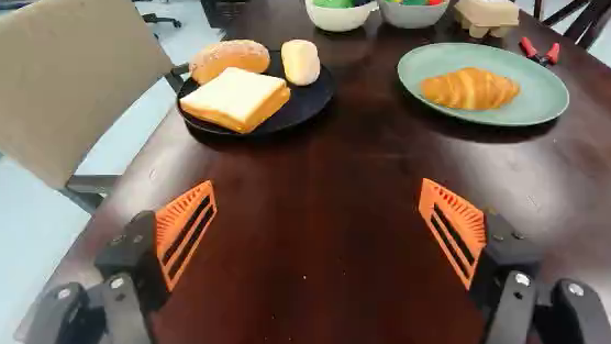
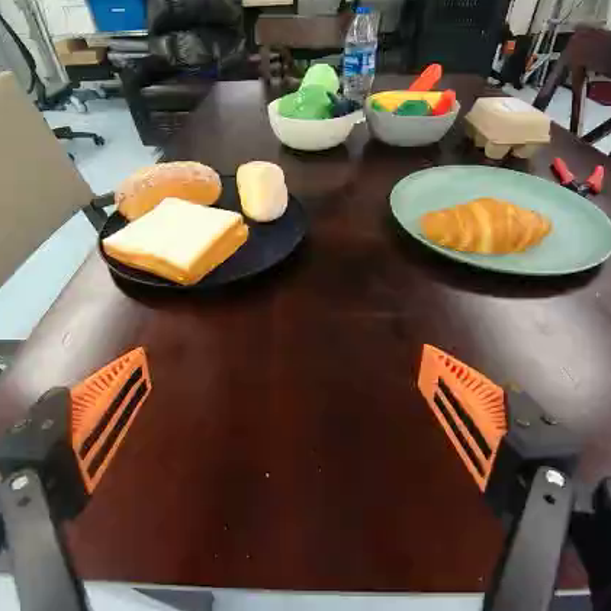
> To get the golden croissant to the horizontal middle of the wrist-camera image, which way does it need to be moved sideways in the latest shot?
left
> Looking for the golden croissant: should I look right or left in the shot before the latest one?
right
